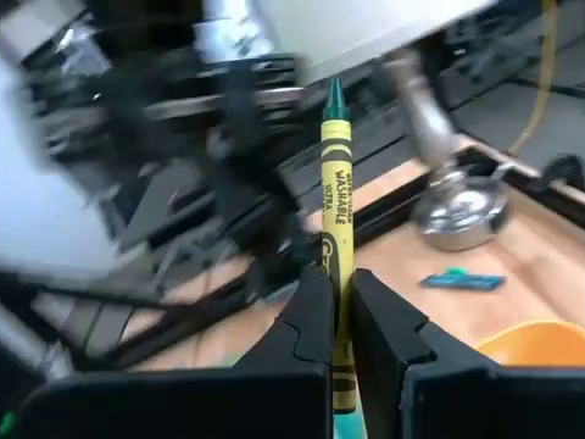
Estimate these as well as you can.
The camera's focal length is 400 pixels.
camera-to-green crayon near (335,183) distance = 10.5 cm
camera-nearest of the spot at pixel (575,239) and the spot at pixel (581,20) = the spot at pixel (575,239)
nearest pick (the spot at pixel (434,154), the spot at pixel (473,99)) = the spot at pixel (434,154)
